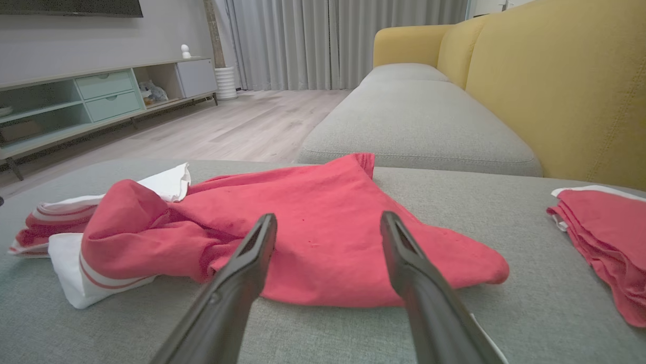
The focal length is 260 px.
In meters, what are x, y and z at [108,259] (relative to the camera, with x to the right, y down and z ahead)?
(-0.145, 0.052, 0.169)

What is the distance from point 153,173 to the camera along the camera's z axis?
43.9 centimetres

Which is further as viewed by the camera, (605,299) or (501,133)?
(501,133)

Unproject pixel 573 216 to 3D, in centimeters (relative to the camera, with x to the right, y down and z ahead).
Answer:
(24.0, 3.2, 23.7)

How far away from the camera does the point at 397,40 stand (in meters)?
2.415

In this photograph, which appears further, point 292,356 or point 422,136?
point 422,136

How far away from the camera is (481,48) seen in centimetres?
115.7

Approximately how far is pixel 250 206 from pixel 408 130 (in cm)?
48.5

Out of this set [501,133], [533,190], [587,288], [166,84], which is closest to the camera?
[587,288]

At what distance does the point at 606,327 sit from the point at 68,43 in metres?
2.750

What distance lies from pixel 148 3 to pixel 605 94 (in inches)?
125.35

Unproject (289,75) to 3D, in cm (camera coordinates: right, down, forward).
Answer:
(-45.3, -144.4, 362.2)

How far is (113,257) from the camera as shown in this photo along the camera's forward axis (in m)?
0.171

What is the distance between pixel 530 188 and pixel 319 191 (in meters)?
0.282

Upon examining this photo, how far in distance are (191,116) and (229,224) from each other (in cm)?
266.1

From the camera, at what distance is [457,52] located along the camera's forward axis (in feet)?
5.195

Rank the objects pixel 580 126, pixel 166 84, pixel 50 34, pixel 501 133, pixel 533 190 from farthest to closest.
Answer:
pixel 166 84 → pixel 50 34 → pixel 501 133 → pixel 580 126 → pixel 533 190

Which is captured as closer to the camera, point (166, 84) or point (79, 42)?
point (79, 42)

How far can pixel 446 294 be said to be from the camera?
0.218 ft

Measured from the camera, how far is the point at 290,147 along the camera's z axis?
1624 millimetres

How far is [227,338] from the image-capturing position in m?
0.061

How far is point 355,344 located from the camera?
0.160 m

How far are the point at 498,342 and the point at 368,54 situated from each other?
356.3 centimetres
